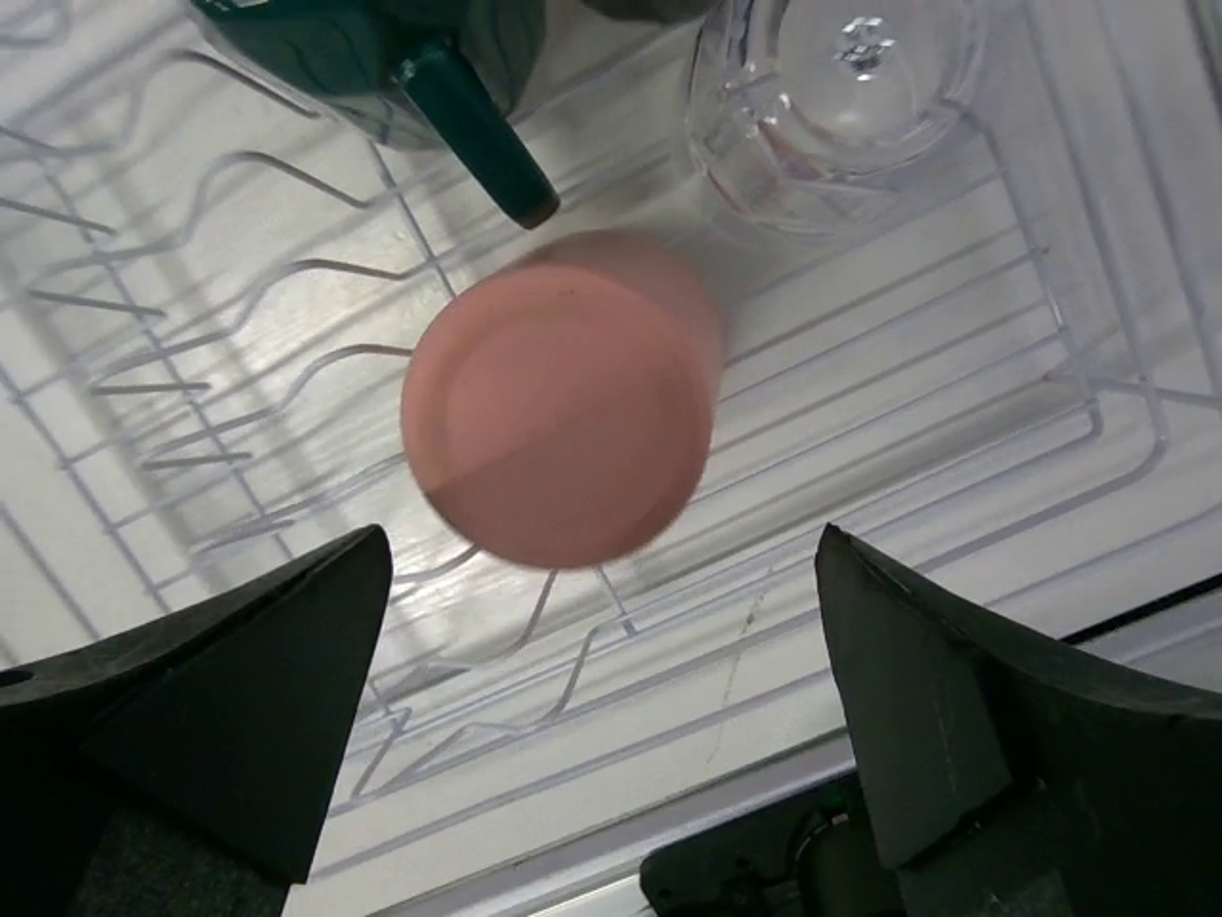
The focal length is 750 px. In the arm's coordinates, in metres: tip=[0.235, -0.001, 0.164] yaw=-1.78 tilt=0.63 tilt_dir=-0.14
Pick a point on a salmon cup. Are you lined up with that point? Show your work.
Salmon cup: pixel (556, 402)
Where the gripper would land if lowered vertically: (599, 548)
Gap right in the picture ≈ -0.007 m
Gap up in the picture ≈ 0.029 m
Picture right, in the arm's axes = (cos(yaw), sin(yaw)) = (cos(-1.78), sin(-1.78)) = (-0.208, -0.978)
Picture up, in the arm's axes = (-sin(yaw), cos(yaw)) = (0.978, -0.208)
Move = gap right × picture right + gap up × picture up = -0.007 × (-0.208, -0.978) + 0.029 × (0.978, -0.208) = (0.030, 0.001) m
Target = tip + move = (0.235, -0.001) + (0.030, 0.001) = (0.265, 0.000) m
Length of the move = √(0.030² + 0.001²) = 0.030 m
Lined up (within 0.02 m)? 0.030 ≥ 0.02, so no
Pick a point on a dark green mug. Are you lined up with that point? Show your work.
Dark green mug: pixel (411, 46)
Where the gripper would land if lowered vertically: (599, 548)
Gap right in the picture ≈ -0.046 m
Gap up in the picture ≈ 0.103 m
Picture right, in the arm's axes = (cos(yaw), sin(yaw)) = (cos(-1.78), sin(-1.78)) = (-0.208, -0.978)
Picture up, in the arm's axes = (-sin(yaw), cos(yaw)) = (0.978, -0.208)
Move = gap right × picture right + gap up × picture up = -0.046 × (-0.208, -0.978) + 0.103 × (0.978, -0.208) = (0.110, 0.024) m
Target = tip + move = (0.235, -0.001) + (0.110, 0.024) = (0.345, 0.023) m
Length of the move = √(0.110² + 0.024²) = 0.113 m
Lined up (within 0.02 m)? 0.113 ≥ 0.02, so no
